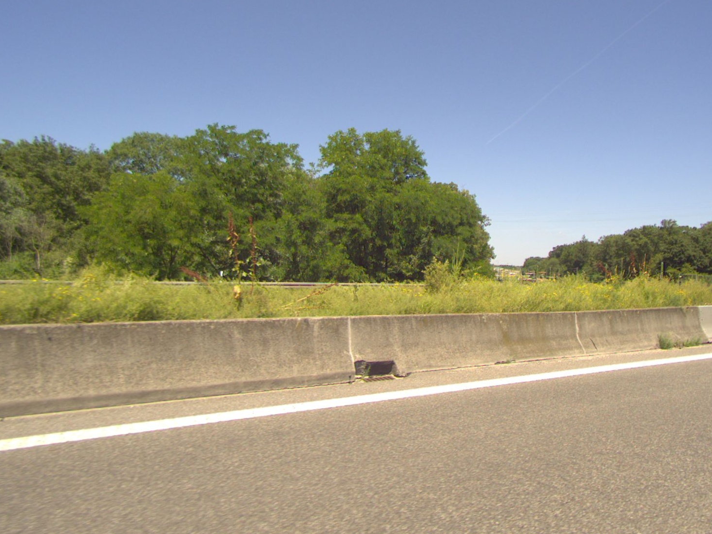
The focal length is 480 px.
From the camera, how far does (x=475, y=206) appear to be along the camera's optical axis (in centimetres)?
4421

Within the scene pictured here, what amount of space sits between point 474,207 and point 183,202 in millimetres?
26084

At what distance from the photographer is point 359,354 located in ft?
23.6

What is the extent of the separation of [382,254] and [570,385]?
116 feet

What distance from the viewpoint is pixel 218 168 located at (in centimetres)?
3200

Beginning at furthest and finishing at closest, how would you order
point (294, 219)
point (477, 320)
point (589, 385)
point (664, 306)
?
point (294, 219)
point (664, 306)
point (477, 320)
point (589, 385)

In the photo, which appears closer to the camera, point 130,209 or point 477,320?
point 477,320

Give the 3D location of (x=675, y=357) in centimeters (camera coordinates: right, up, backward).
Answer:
(635, -173, -937)

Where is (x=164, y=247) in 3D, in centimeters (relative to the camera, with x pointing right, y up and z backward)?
(-1153, 115, -2936)

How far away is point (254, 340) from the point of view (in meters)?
6.52

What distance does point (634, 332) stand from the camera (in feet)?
34.3

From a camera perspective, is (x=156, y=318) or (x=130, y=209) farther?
(x=130, y=209)

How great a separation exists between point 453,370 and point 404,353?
0.84m

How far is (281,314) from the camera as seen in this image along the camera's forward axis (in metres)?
6.98

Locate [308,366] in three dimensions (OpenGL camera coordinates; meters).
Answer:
(-0.65, -1.33, -6.73)

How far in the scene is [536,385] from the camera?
22.0ft

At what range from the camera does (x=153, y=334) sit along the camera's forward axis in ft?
19.4

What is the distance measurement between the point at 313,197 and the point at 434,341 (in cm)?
2557

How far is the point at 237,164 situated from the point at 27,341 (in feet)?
92.0

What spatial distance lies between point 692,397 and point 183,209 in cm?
2822

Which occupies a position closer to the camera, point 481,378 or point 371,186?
point 481,378

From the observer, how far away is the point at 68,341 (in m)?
5.50

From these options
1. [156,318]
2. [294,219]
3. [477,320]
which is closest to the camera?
[156,318]
